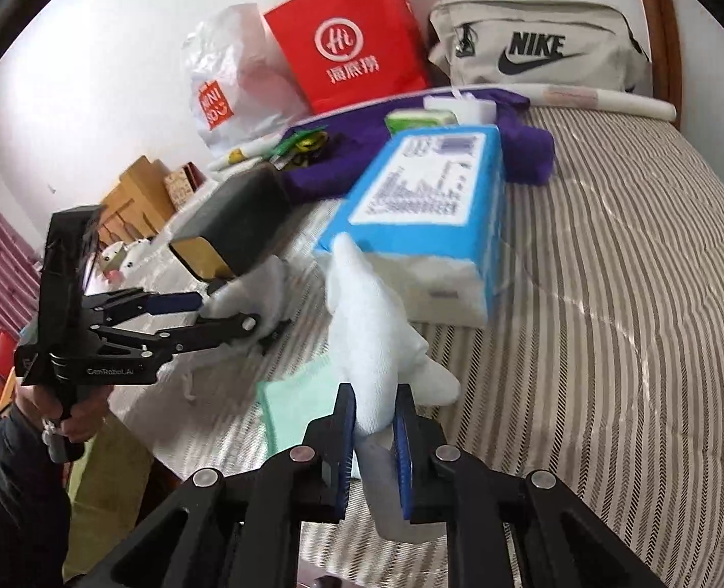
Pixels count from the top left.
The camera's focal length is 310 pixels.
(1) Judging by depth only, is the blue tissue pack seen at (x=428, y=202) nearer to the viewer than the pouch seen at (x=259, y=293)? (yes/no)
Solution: yes
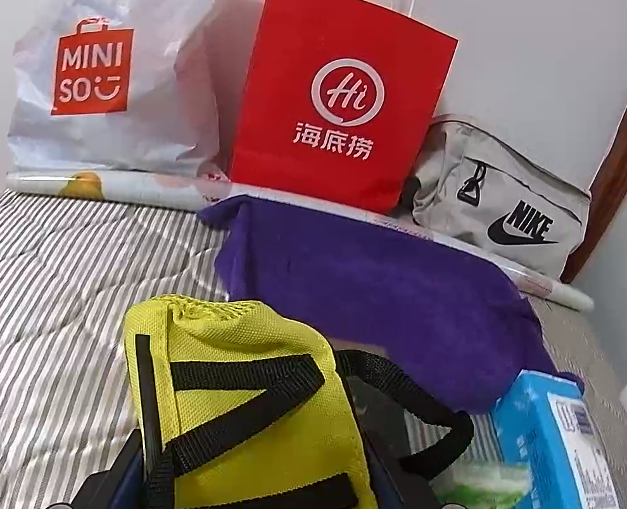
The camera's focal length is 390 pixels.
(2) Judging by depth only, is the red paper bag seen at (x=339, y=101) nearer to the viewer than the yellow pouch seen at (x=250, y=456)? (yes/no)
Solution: no
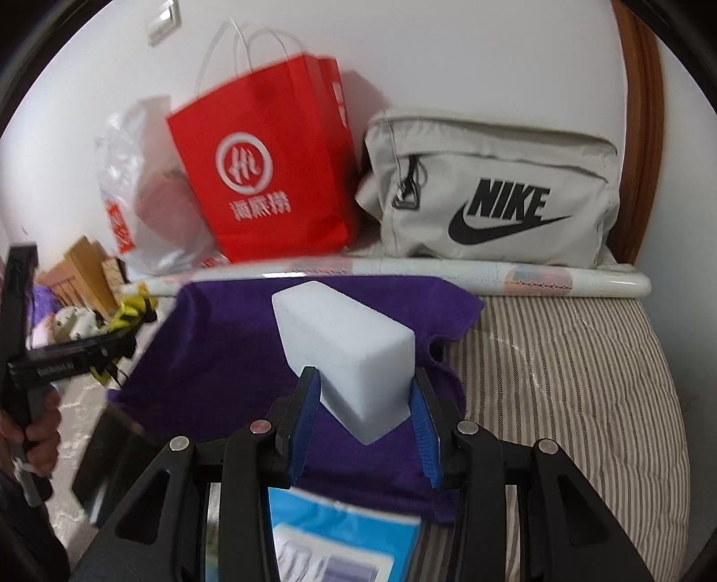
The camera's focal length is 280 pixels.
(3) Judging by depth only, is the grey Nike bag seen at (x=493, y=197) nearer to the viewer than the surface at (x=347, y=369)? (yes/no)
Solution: no
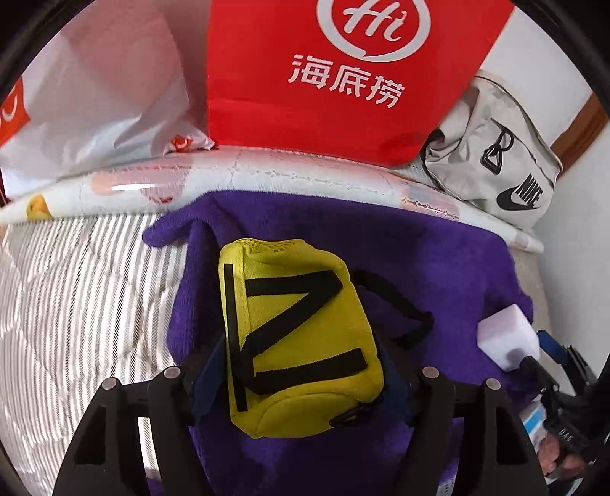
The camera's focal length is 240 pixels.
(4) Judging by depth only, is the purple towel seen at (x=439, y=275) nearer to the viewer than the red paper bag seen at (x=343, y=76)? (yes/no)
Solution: no
